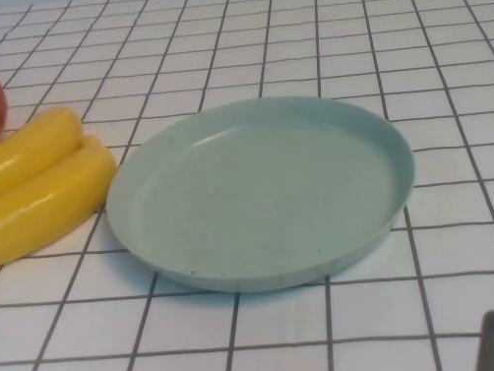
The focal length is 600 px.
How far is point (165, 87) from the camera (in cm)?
53.4
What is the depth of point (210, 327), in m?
0.31
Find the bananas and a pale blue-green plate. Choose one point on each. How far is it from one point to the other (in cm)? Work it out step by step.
Bananas: pixel (40, 183), depth ≈ 36.8 cm
Pale blue-green plate: pixel (262, 195), depth ≈ 38.4 cm
Gap across the image ≈ 13.4 cm
Depth gap = 38.4 - 36.8 = 1.6 cm
Total distance = √(gap across the image² + depth gap²) = √(13.4² + 1.6²) = 13.5 cm
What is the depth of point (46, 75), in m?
0.58
